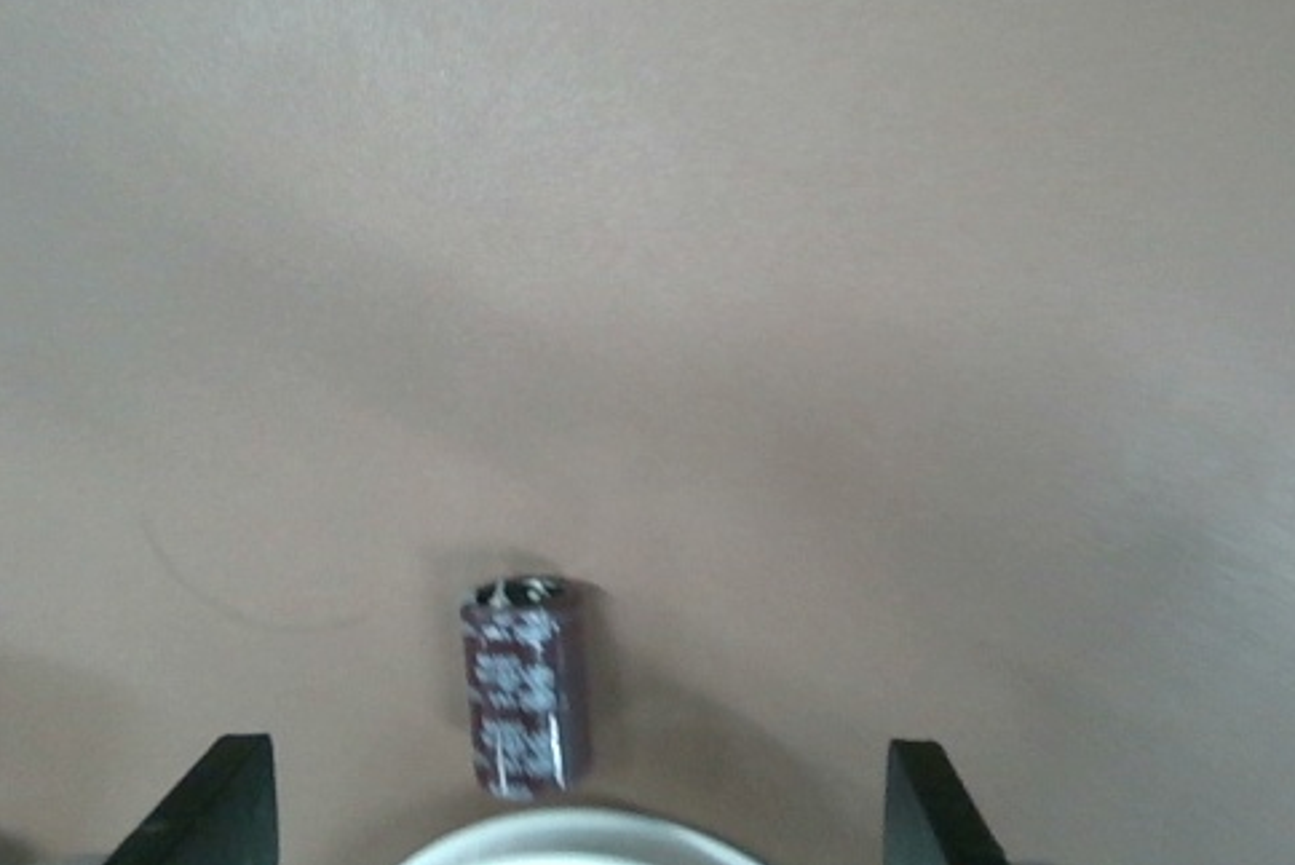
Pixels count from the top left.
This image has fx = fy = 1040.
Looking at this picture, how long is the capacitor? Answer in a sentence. I make the capacitor about 5.3 centimetres.
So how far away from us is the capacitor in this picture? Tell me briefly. Approximately 24.5 centimetres.
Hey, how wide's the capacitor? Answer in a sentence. My estimate is 2.9 centimetres.
